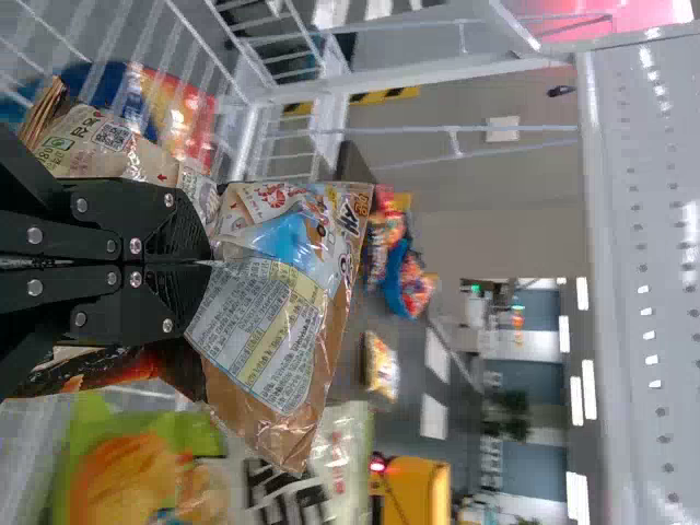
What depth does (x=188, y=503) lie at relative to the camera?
0.898ft

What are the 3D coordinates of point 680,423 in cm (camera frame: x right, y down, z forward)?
(19.7, 9.9, 25.8)

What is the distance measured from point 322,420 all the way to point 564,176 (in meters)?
1.55

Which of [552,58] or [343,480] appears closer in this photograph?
[343,480]

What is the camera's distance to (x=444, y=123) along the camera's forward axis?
6.287 feet

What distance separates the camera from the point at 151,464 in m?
0.28

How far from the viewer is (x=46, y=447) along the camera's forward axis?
28.1 cm

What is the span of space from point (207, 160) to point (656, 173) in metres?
0.40

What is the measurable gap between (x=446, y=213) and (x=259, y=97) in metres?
1.37

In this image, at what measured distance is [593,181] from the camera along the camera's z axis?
333 mm

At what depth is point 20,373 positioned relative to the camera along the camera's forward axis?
10.0 cm

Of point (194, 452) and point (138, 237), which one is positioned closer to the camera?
point (138, 237)

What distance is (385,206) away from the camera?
147.4cm

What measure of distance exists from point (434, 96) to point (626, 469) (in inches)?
77.32

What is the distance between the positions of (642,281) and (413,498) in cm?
301.1

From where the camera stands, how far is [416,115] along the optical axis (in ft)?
6.56

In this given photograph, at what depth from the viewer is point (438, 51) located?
1.98 meters

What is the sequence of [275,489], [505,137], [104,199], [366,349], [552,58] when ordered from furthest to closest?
[505,137] > [366,349] > [552,58] > [275,489] > [104,199]

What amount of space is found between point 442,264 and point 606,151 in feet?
6.24

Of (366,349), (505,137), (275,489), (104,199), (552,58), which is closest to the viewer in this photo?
(104,199)

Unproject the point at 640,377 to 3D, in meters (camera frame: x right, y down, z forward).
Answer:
(0.184, 0.076, 0.275)

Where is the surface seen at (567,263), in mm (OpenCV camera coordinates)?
(992, 14, 2008)
